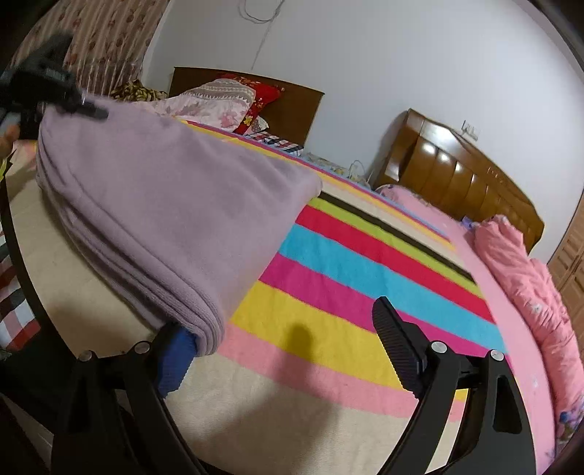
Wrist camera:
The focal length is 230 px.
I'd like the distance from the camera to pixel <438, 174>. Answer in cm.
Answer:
Looks like 124.6 centimetres.
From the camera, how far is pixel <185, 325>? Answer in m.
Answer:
It's about 0.085 metres away.
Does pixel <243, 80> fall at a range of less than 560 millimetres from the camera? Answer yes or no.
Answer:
No.
